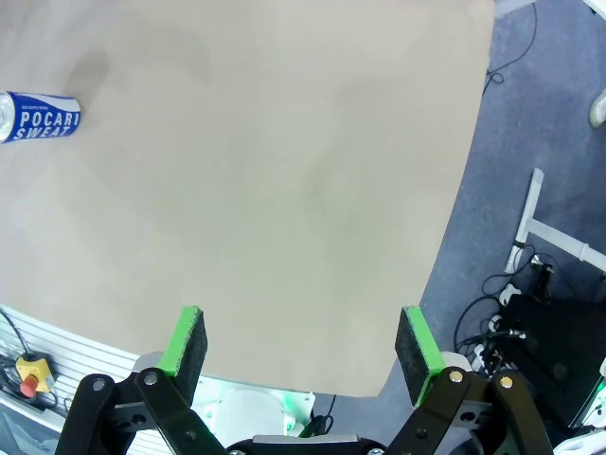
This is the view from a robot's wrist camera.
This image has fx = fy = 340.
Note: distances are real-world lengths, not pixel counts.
The estimated distance from the spot at pixel (81, 147) to the spot at pixel (442, 249) is 139.3 cm.
Subtracting the depth of the spot at pixel (413, 263) from that of the spot at pixel (442, 249) gives 99.3 cm.
The spot at pixel (413, 263) and the spot at pixel (532, 51) are 147.3 cm apart.
